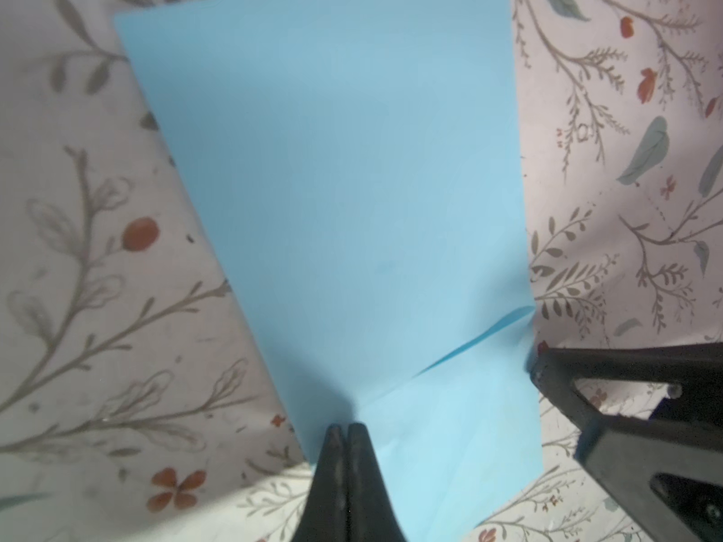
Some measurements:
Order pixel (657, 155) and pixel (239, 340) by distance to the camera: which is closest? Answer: Looks like pixel (239, 340).
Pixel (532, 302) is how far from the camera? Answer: That's 0.124 metres.
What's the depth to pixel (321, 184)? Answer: About 0.078 metres from the camera.
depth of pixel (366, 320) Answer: Maybe 0.093 metres.
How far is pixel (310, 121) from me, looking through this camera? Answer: Estimated at 0.073 metres.
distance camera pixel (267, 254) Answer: The camera is 0.076 metres from pixel (267, 254).
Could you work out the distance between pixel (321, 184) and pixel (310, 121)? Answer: Somewhere around 0.014 metres.
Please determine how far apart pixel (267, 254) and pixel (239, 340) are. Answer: Around 0.022 metres.
